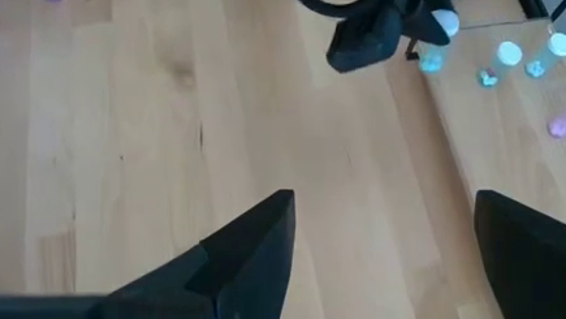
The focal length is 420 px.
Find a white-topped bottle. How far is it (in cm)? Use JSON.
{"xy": [508, 55], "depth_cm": 46.1}
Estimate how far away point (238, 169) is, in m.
0.48
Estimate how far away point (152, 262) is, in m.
0.43
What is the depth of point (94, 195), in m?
0.45
